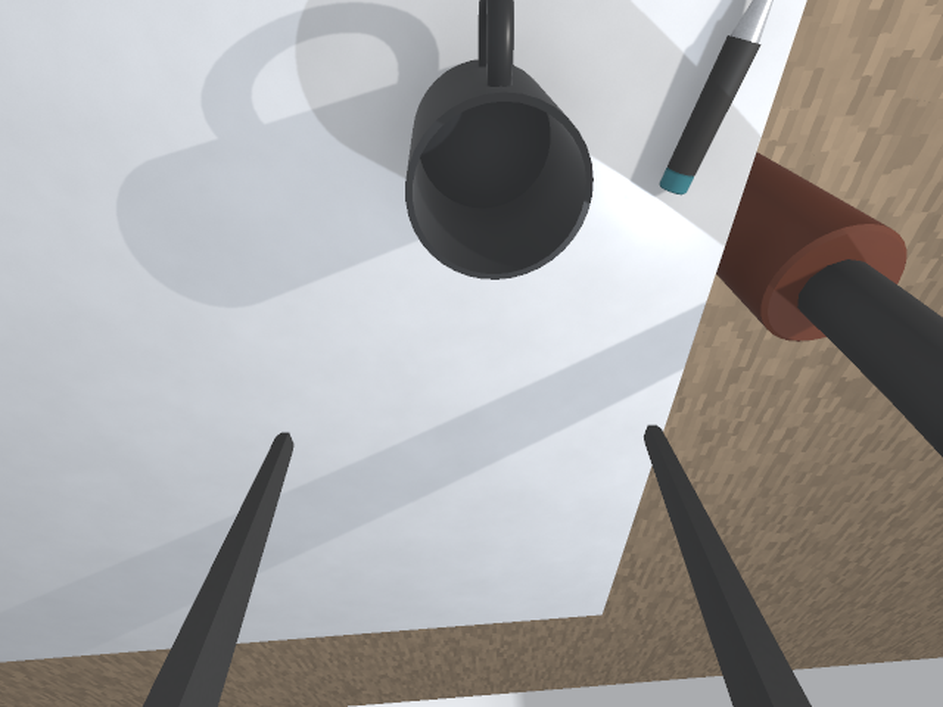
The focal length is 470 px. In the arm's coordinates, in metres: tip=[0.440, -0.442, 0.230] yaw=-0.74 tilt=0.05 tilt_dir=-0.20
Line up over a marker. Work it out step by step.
Marker: pixel (716, 97)
Going straight down, the gripper lands at: (449, 161)
Error right in the picture ≈ 0.136 m
Error up in the picture ≈ 0.031 m
Picture right, in the arm's axes = (cos(yaw), sin(yaw)) = (cos(-0.74), sin(-0.74)) = (0.738, -0.674)
Picture up, in the arm's axes = (-sin(yaw), cos(yaw)) = (0.674, 0.738)
Move = error right × picture right + error up × picture up = 0.136 × (0.738, -0.674) + 0.031 × (0.674, 0.738) = (0.121, -0.069) m
New position = tip + move = (0.440, -0.442) + (0.121, -0.069) = (0.561, -0.511) m
Distance to move = √(0.121² + (-0.069)²) = 0.139 m
Lined up to begin with (within 0.02 m)? 0.139 ≥ 0.02, so no
